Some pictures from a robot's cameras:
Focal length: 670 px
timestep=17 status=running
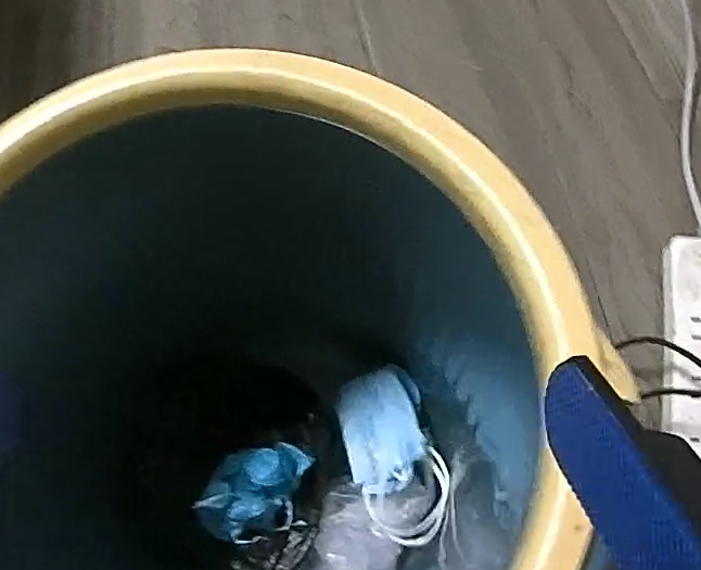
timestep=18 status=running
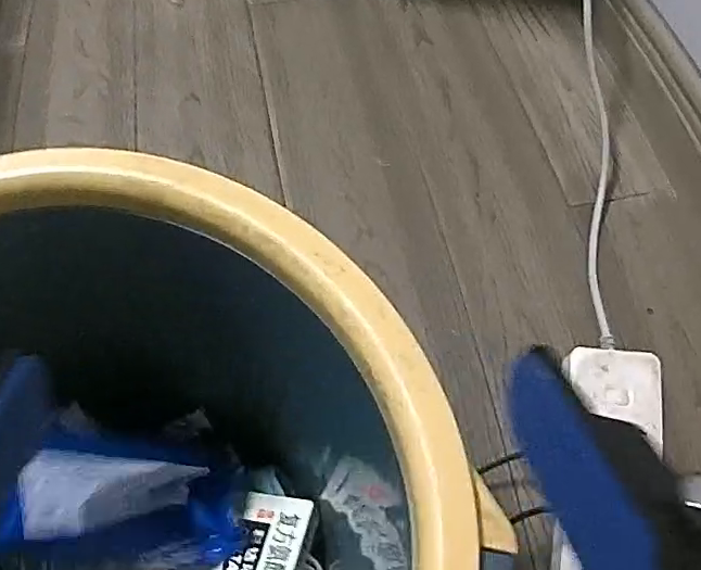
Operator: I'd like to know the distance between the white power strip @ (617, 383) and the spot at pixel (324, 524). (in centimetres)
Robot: 23.0
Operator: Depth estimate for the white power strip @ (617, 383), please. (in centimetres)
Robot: 45.1
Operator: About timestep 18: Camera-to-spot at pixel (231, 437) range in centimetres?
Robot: 37.3
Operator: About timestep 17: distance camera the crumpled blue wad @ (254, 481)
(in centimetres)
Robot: 36.9
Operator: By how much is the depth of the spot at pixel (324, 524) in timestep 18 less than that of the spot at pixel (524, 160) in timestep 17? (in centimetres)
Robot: 14.3
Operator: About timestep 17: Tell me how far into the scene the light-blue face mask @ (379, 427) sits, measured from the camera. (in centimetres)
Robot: 40.2
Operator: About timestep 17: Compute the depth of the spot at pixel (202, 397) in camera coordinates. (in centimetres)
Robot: 42.0
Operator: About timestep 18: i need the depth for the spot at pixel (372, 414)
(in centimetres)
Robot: 20.9
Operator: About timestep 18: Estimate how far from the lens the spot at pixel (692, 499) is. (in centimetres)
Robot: 8.0
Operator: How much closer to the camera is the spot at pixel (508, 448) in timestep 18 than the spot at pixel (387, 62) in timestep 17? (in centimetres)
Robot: 9.9
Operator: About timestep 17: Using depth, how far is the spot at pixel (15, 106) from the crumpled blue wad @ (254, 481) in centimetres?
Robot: 44.1
